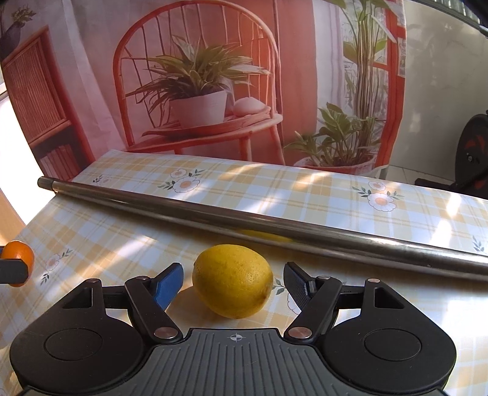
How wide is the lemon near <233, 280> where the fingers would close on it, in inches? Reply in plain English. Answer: For the lemon near <233, 280>, the width is 2.4 inches.
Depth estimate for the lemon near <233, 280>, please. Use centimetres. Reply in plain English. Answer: The lemon near <233, 280> appears at a camera distance of 14.9 centimetres.
